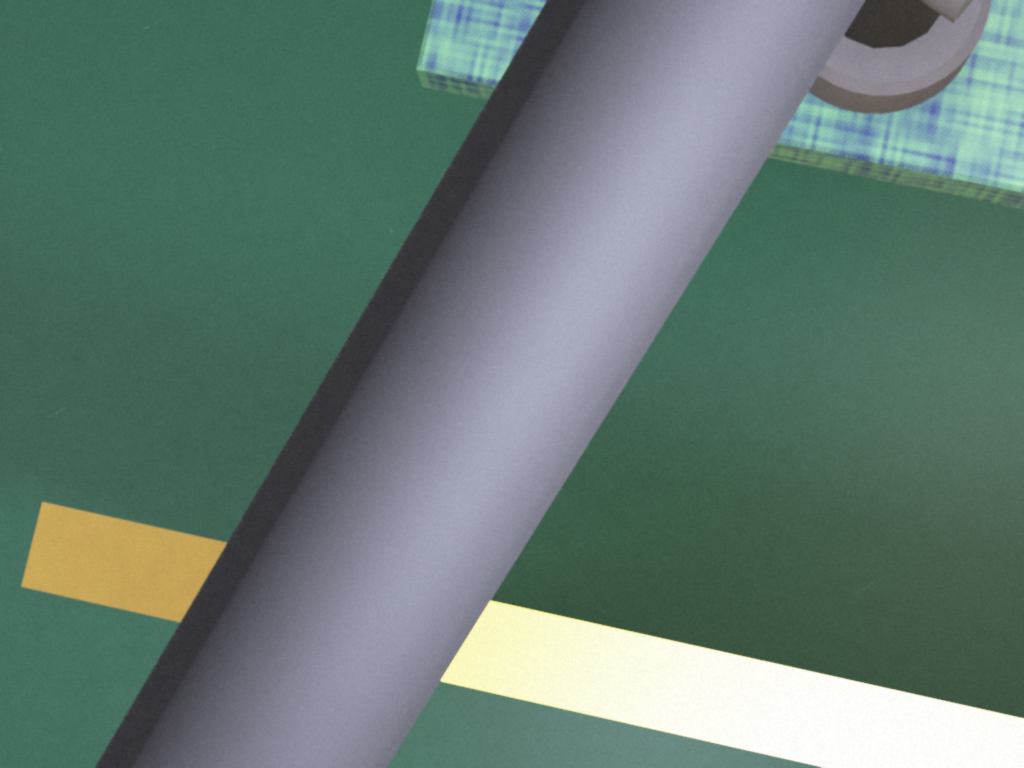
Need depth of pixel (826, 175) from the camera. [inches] around 60.9 inches
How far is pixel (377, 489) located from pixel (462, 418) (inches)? around 0.8 inches
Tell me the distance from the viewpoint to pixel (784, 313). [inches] around 60.5 inches
